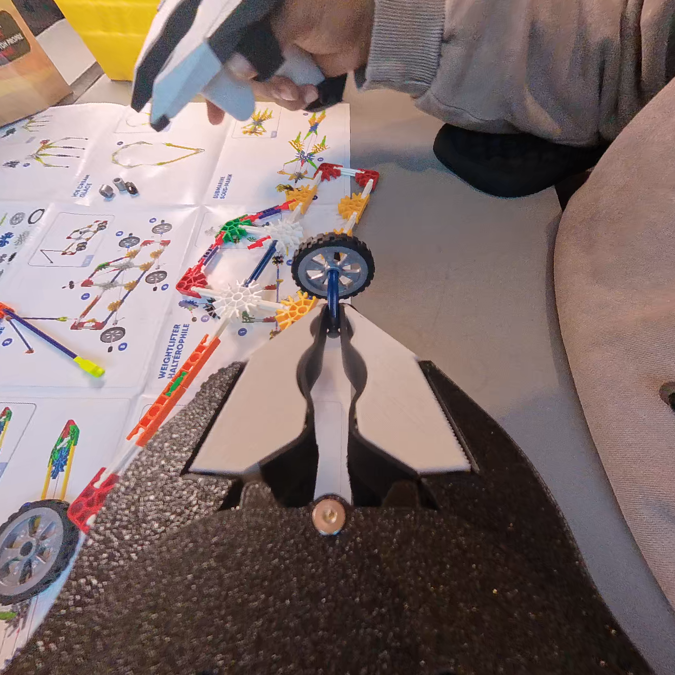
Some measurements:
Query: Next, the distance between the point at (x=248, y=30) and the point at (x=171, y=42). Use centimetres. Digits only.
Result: 6.6
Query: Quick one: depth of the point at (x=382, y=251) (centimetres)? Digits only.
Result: 24.9
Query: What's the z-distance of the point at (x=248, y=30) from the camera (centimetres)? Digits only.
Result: 18.5
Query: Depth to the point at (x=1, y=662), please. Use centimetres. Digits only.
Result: 13.6
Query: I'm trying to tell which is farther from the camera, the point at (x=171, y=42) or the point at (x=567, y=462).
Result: point at (x=171, y=42)
